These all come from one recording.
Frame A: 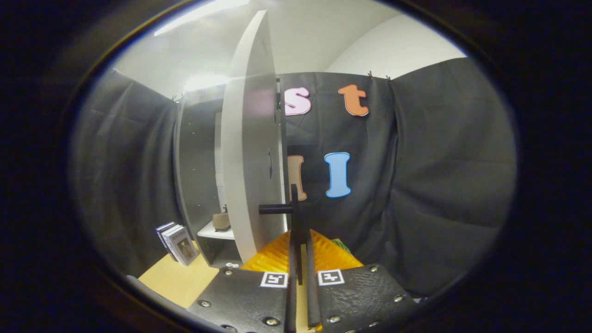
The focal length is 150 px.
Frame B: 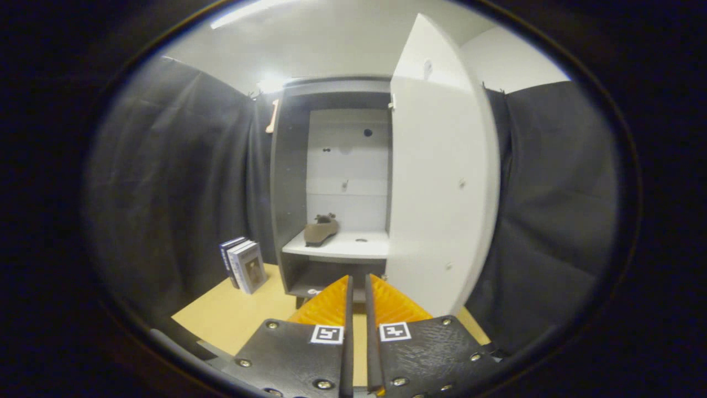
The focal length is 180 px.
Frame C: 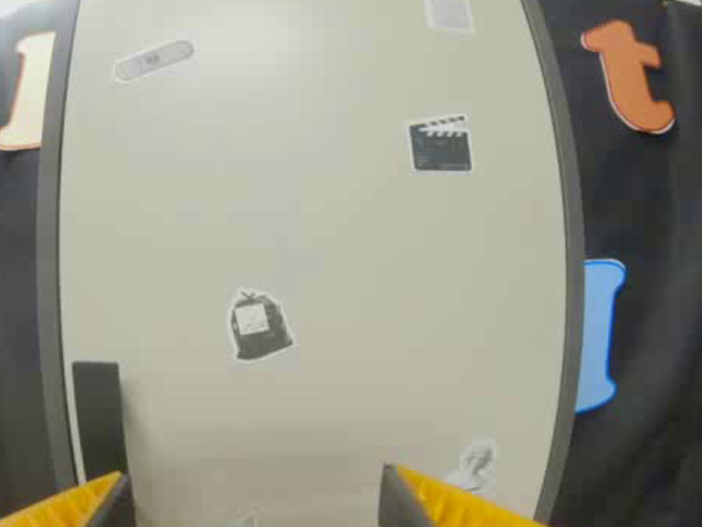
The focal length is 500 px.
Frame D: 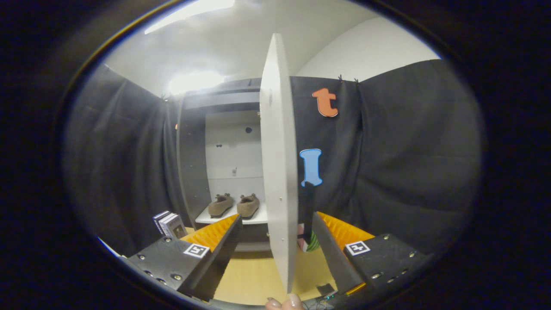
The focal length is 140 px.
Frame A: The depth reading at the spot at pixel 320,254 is 0.092m.
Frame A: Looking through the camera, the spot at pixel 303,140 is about 0.875m away.
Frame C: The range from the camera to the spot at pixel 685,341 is 0.828m.
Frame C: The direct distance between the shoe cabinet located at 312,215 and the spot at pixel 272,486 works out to 0.205m.
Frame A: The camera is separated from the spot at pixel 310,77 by 0.856m.
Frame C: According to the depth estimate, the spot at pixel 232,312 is 0.301m from the camera.
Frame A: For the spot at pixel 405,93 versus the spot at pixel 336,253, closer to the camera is the spot at pixel 336,253.
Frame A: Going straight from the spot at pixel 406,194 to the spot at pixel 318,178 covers 0.588m.
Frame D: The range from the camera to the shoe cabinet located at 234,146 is 0.788m.
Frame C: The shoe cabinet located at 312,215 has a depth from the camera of 0.310m.
